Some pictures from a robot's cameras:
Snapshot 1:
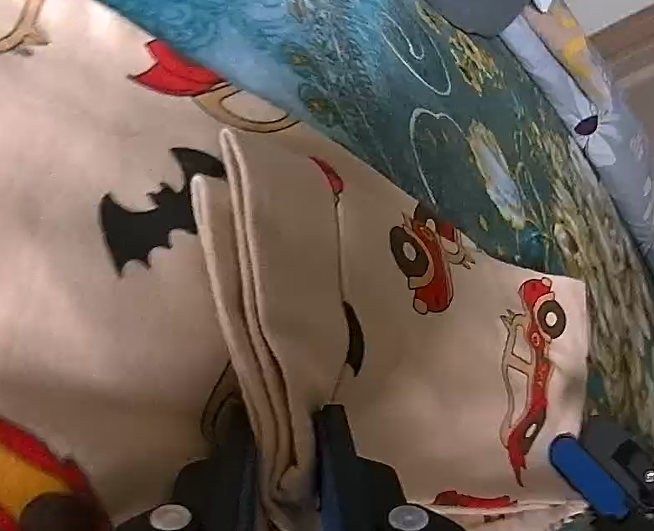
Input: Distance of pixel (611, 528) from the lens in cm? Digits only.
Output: 23.4
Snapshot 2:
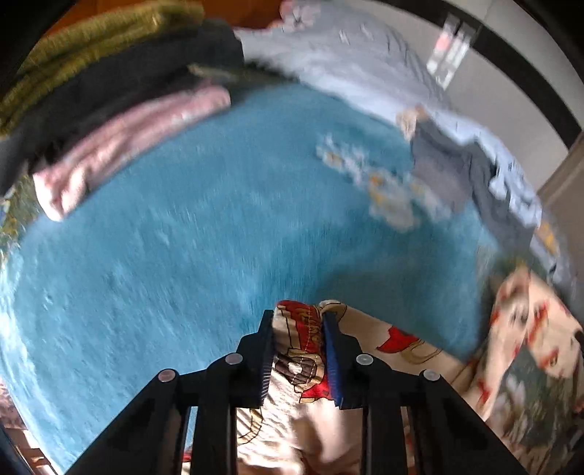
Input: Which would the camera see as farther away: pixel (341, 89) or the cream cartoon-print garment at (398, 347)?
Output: pixel (341, 89)
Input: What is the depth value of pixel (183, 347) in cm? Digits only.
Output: 13.1
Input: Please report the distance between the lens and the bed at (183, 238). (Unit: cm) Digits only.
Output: 17.3
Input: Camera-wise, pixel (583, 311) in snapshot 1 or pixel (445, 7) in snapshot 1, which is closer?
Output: pixel (583, 311) in snapshot 1
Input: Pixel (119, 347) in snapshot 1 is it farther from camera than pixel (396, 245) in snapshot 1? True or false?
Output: False
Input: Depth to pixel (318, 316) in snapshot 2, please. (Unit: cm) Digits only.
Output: 11.1
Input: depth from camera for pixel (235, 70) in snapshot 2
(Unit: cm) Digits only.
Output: 42.7
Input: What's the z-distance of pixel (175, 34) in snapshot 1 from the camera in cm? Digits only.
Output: 16.4
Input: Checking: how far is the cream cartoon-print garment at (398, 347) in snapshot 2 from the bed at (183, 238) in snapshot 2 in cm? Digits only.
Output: 19.3
